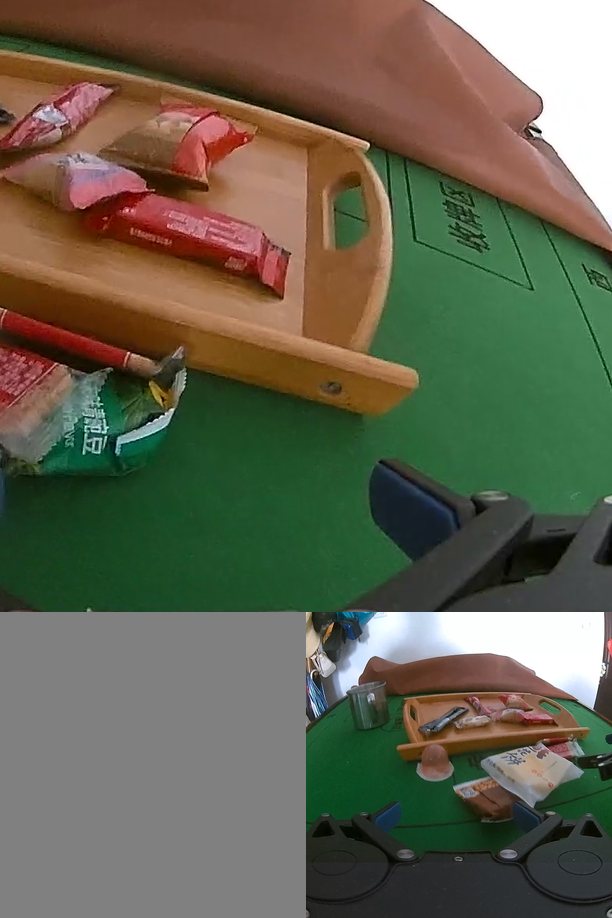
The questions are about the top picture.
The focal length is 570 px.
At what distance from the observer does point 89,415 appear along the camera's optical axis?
162mm

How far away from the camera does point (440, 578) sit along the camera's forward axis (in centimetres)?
6.9

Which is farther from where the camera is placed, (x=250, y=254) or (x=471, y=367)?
(x=471, y=367)

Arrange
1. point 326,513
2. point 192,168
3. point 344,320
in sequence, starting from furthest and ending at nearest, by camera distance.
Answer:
point 192,168 > point 344,320 > point 326,513

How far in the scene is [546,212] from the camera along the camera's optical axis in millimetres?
507

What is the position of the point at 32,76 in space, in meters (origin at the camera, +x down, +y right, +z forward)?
(-0.175, -0.197, 0.376)

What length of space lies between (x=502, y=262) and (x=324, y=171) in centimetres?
14.8

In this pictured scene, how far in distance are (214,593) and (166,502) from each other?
35 mm

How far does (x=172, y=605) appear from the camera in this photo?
14.9cm

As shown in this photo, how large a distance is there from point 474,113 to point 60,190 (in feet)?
1.320

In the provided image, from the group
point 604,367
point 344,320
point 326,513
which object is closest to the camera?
point 326,513

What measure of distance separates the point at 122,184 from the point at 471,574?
0.231 m

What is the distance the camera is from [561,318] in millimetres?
376

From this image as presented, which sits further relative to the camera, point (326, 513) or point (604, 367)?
point (604, 367)

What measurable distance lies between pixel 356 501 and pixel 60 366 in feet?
0.374

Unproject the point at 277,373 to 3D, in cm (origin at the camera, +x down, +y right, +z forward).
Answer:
(2.5, -1.1, 21.9)

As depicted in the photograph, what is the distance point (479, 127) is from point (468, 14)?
0.499 m

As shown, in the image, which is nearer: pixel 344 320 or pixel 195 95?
pixel 344 320

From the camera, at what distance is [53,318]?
20.5 cm

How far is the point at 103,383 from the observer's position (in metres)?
0.172

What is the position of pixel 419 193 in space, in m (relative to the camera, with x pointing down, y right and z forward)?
(-0.088, 0.091, 0.451)

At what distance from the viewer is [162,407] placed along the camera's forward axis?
0.176 meters

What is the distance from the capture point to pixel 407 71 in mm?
536
